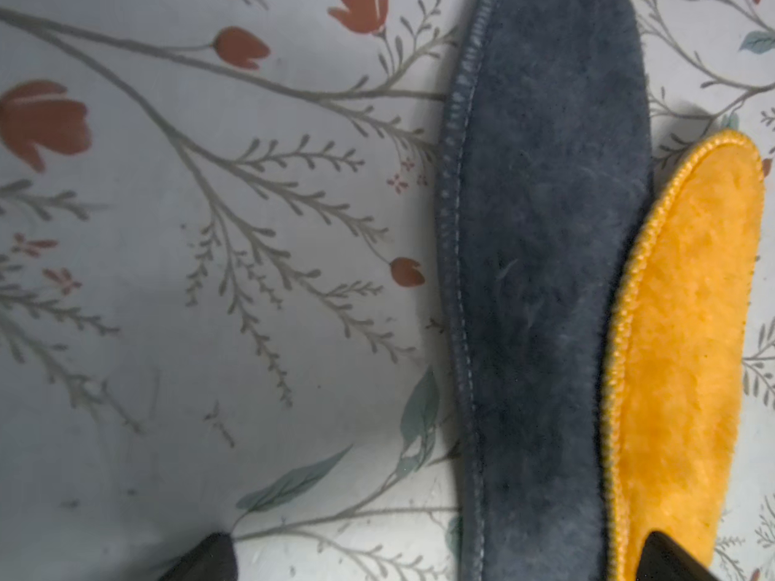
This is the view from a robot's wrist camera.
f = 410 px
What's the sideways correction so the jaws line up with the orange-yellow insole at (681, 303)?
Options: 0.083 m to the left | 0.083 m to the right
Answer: 0.083 m to the right
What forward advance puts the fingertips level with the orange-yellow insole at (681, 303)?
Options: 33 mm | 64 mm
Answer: 64 mm
